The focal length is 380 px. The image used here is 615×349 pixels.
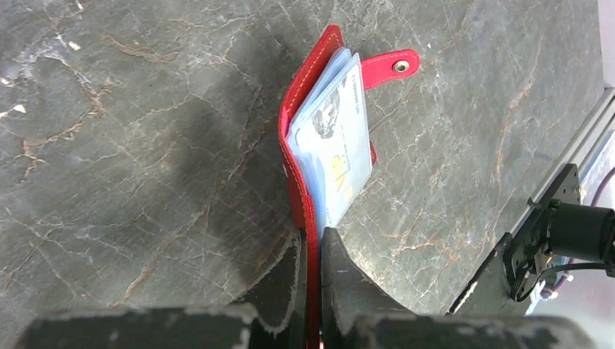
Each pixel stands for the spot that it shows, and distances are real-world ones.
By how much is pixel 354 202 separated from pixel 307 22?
0.115m

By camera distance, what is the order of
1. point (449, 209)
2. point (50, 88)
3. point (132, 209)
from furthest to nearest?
point (449, 209) > point (132, 209) > point (50, 88)

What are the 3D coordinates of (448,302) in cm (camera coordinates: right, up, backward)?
(12.7, -11.5, -33.5)

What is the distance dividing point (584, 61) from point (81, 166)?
594 millimetres

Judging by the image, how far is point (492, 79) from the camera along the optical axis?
1.161 ft

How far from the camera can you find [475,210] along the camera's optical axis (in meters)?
0.353

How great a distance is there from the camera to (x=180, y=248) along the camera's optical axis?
0.608ft

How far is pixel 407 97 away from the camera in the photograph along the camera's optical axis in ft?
0.918

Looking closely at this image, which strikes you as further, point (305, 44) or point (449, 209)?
point (449, 209)

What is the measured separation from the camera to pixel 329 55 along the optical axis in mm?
187

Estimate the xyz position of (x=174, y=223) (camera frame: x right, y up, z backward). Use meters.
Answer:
(-0.063, -0.023, -0.182)

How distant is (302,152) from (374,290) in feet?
0.286

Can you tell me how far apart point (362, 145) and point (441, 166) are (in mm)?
127

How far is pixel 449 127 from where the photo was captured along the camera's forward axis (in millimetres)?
316

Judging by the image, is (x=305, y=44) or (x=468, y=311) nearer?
(x=305, y=44)

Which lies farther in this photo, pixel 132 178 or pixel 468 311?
pixel 468 311

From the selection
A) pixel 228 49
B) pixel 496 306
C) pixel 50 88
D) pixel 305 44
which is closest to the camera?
pixel 50 88

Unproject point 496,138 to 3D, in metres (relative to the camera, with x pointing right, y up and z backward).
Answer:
(0.185, 0.035, -0.368)

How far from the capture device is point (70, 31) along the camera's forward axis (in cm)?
15.3

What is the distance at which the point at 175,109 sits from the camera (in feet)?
0.589

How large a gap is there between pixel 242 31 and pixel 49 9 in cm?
8.1

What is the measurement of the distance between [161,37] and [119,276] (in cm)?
10.7

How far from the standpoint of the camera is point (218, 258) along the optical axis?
0.197 m
